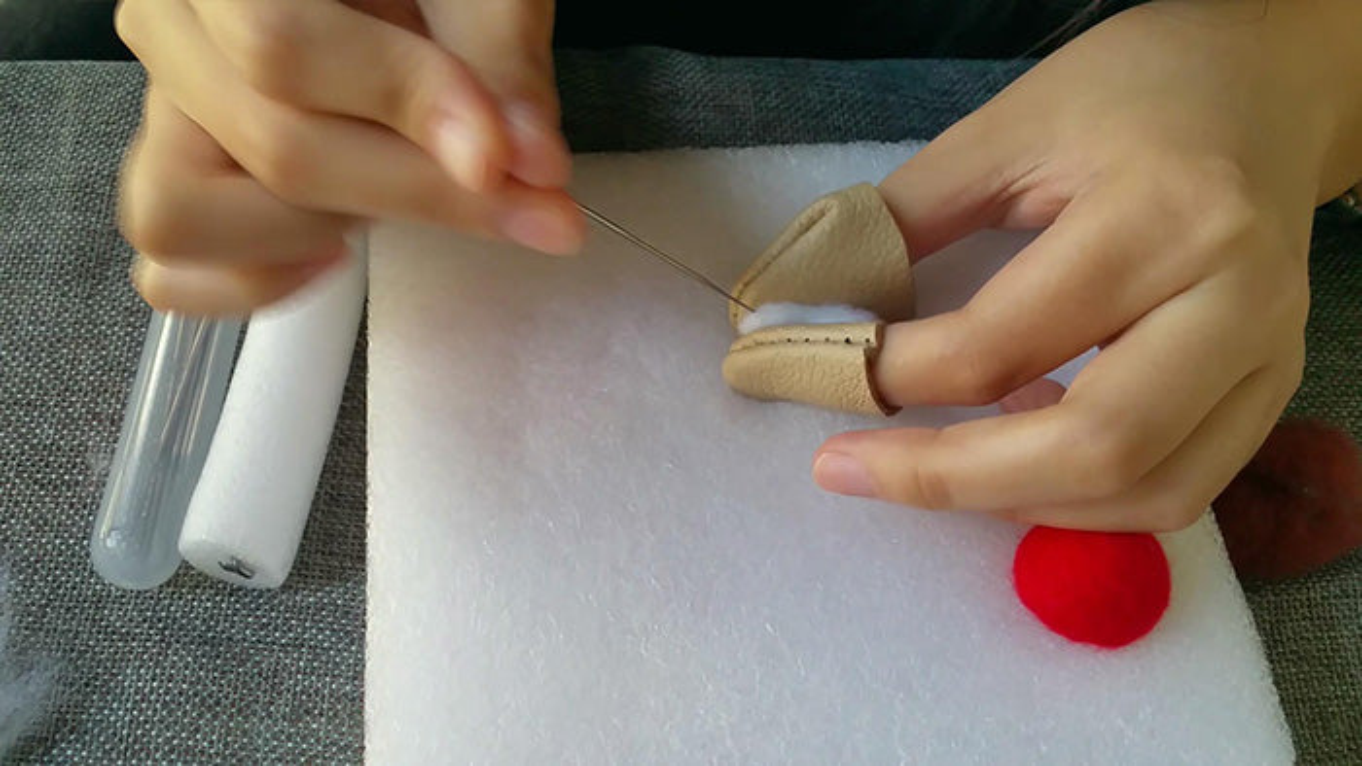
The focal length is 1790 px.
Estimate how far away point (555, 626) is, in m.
0.345
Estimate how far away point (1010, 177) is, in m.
0.357
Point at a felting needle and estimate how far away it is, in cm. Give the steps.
Position in the image: (660, 255)
Opposite edges: (578, 205), (752, 310)
Apparent size = sqrt((752 - 578)**2 + (310 - 205)**2) = 203 px
Actual size ~ 4.2 cm
Distance = focal length * actual size / apparent size = 1790 * 4.2 / 203 = 37.0 cm
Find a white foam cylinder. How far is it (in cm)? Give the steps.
Position in the image: (277, 434)
Opposite edges: (222, 578), (355, 240)
Apparent size = sqrt((355 - 222)**2 + (578 - 240)**2) = 363 px
Actual size ~ 7.6 cm
Distance = focal length * actual size / apparent size = 1790 * 7.6 / 363 = 37.5 cm
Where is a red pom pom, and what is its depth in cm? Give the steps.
Position in the image: (1092, 584)
Opposite edges: (1012, 566), (1168, 597)
Apparent size = sqrt((1168 - 1012)**2 + (597 - 566)**2) = 159 px
Actual size ~ 3.1 cm
Distance = focal length * actual size / apparent size = 1790 * 3.1 / 159 = 34.9 cm
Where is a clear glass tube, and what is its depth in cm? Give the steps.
Position in the image: (162, 448)
Opposite edges: (121, 586), (201, 319)
Apparent size = sqrt((201 - 121)**2 + (586 - 319)**2) = 279 px
Actual size ~ 6.0 cm
Distance = focal length * actual size / apparent size = 1790 * 6.0 / 279 = 38.5 cm
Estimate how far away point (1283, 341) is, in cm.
33.9
